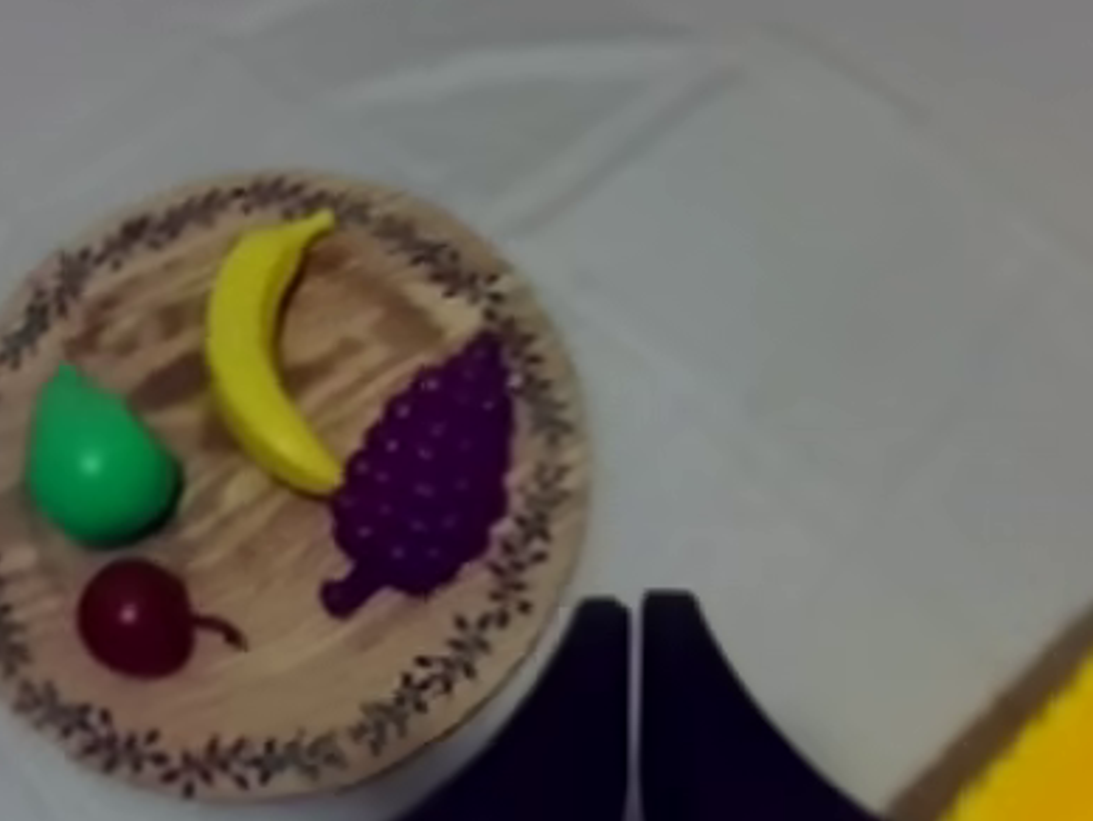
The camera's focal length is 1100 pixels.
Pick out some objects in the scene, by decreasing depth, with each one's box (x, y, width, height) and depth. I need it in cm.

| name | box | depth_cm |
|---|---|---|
| yellow toy banana | [205, 211, 135, 284] | 46.4 |
| purple toy grapes | [320, 332, 194, 287] | 40.7 |
| green toy pear | [25, 363, 158, 185] | 39.0 |
| red toy cherry | [76, 560, 171, 118] | 37.8 |

